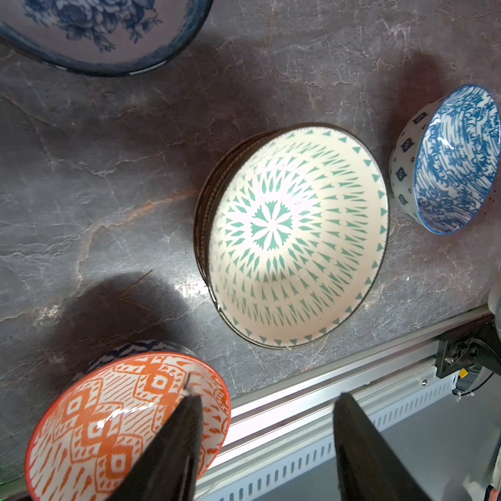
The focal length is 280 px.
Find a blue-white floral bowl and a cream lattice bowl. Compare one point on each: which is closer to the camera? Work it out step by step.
Blue-white floral bowl: at (444, 157), depth ≈ 29.4 cm
Cream lattice bowl: at (299, 221), depth ≈ 20.3 cm
Compare the depths: 20.3 < 29.4
Closer: cream lattice bowl
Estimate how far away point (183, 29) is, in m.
0.138
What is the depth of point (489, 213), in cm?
39.3
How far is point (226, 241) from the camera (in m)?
0.176
